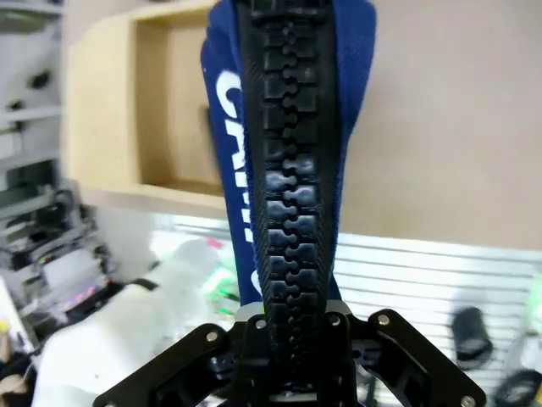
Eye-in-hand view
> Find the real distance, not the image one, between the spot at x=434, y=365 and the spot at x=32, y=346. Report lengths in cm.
208.3
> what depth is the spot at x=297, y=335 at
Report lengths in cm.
9.4
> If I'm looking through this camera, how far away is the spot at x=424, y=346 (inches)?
3.8
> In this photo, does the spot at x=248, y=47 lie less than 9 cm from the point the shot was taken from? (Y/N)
Y
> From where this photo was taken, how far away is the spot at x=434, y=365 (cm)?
8.7
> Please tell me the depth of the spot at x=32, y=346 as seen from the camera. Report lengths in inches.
52.2
